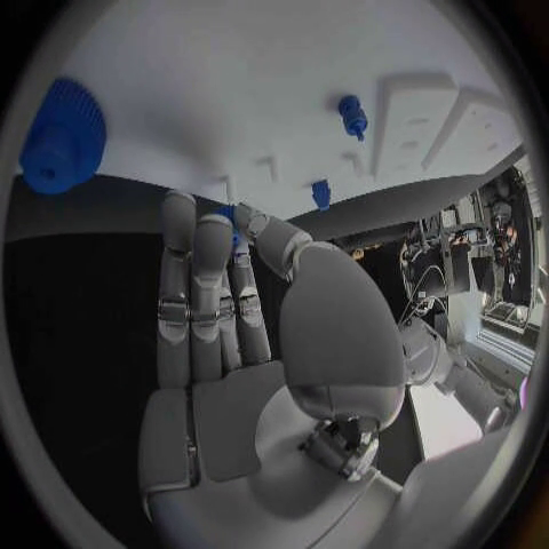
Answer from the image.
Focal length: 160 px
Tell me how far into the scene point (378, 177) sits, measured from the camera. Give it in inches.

5.3 in, roughly.

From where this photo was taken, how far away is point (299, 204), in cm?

20.9 cm.

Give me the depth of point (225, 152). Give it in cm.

Point (225, 152) sits about 9.1 cm away.

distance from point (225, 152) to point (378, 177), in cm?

Approximately 15.8 cm.

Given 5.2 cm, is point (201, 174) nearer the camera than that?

no

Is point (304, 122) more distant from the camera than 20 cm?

no

